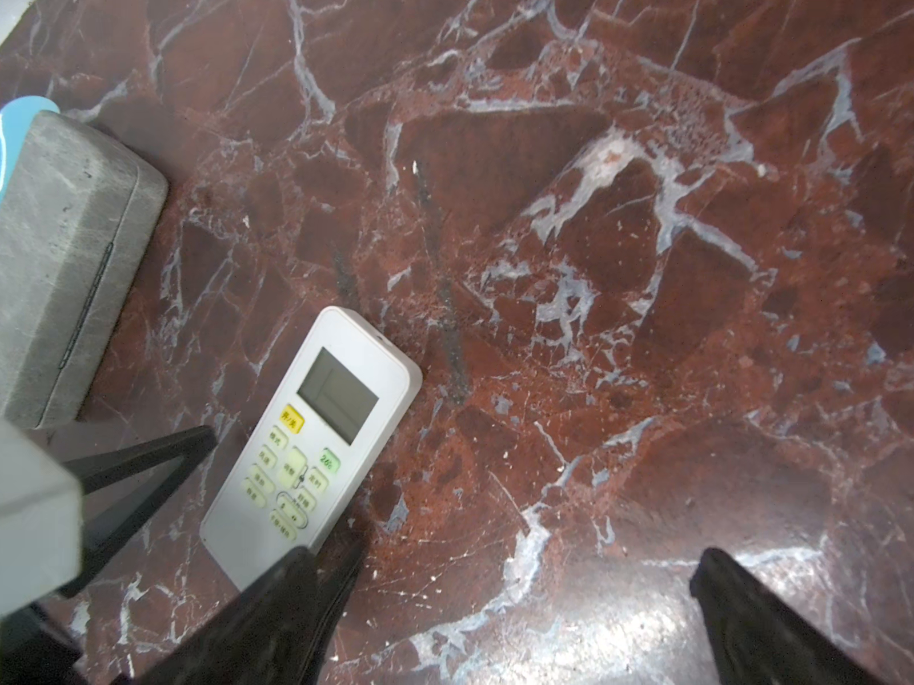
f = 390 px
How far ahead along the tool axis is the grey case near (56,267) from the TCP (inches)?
Looks like 5.4 inches.
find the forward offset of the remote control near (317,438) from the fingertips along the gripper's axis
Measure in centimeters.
7.8 centimeters ahead.
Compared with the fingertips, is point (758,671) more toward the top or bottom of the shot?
Point (758,671) is nearer the bottom of the shot than the fingertips.
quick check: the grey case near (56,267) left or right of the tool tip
Should be left.
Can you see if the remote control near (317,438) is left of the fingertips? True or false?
true
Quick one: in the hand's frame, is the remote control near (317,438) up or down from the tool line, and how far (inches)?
Move 1.1 inches down.
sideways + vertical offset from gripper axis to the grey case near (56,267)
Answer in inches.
Move 9.0 inches left and 1.2 inches up.
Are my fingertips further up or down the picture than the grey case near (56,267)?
The fingertips are further down in the picture.
